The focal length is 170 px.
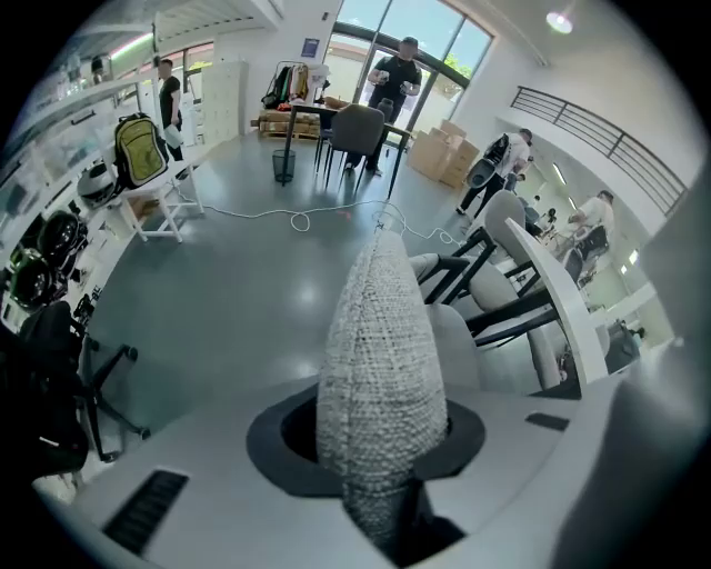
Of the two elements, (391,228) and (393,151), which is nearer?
(391,228)

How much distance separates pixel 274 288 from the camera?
0.847 metres

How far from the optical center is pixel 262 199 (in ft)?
3.966

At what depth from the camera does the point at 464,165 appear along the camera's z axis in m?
2.746

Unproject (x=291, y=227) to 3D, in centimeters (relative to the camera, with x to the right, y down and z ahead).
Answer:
(-47.6, -42.1, 112.1)

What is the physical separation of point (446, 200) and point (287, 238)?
258.9 centimetres

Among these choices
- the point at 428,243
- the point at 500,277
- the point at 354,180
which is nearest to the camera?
the point at 500,277

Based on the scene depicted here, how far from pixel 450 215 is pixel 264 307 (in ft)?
8.102

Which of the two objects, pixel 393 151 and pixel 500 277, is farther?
pixel 393 151

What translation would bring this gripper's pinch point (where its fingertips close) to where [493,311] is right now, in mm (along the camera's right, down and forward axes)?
(488, 41, 405)

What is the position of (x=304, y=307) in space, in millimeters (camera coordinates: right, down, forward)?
(-275, 110, 842)

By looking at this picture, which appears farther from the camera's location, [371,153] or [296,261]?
[371,153]

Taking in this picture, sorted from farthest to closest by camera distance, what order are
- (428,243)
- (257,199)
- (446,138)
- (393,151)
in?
(393,151)
(446,138)
(428,243)
(257,199)

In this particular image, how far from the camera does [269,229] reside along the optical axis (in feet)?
3.453

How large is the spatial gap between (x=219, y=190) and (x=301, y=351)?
5.235 ft

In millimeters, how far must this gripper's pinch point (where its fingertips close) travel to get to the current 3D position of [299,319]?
760

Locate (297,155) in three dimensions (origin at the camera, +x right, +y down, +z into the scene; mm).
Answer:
(-839, -1805, 1894)

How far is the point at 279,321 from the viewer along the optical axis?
2.502 ft

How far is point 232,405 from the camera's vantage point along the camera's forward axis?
1.662 feet

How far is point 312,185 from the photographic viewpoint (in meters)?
1.517

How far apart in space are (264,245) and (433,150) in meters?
3.466

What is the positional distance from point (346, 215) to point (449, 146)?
2.933 m

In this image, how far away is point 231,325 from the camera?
2.224ft

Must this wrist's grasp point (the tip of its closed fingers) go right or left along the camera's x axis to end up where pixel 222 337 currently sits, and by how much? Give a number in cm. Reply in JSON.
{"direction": "left", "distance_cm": 63.4}

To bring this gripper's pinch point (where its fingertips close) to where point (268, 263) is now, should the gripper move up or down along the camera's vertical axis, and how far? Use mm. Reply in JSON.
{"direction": "up", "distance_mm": 183}

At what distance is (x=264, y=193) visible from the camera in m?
1.258

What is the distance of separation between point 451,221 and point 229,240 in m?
2.388
